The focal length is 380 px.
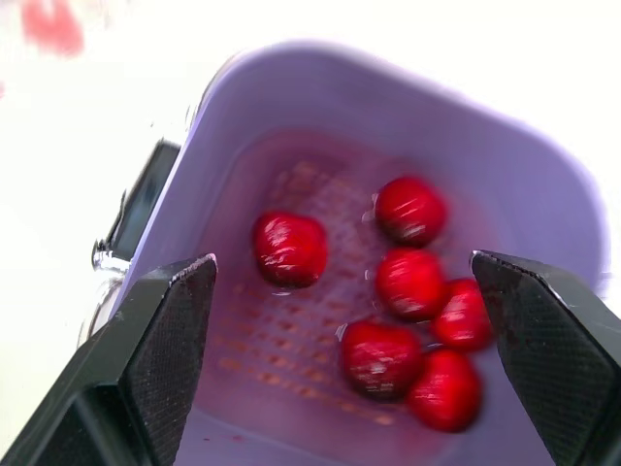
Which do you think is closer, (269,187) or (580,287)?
(580,287)

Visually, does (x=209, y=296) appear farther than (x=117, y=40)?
No

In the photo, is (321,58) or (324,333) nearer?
(321,58)

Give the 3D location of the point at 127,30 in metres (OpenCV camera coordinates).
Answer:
(-0.093, -0.103, 0.191)

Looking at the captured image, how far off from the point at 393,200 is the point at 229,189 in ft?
0.227

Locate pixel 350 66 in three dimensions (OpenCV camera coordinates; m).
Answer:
(0.013, -0.055, 0.125)

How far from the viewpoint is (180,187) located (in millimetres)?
116

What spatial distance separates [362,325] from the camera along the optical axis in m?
0.159

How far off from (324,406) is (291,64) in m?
0.133

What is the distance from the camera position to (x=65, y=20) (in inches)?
7.40

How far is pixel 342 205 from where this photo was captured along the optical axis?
0.173 meters

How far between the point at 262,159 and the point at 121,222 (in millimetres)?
72

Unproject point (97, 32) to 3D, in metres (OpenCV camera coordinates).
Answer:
(-0.107, -0.101, 0.189)

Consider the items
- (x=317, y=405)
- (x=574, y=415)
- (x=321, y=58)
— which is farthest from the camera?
(x=317, y=405)

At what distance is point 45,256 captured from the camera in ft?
0.548

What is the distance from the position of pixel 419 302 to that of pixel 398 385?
0.111 ft

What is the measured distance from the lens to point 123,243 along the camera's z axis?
0.349 ft

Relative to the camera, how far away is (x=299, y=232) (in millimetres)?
150

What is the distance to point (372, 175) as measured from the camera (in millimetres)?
173

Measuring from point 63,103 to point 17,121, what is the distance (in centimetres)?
2.1

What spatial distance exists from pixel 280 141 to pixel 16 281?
13.0 cm

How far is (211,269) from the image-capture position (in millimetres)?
99

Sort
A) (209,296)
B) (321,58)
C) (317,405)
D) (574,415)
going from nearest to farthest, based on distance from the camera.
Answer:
1. (574,415)
2. (209,296)
3. (321,58)
4. (317,405)
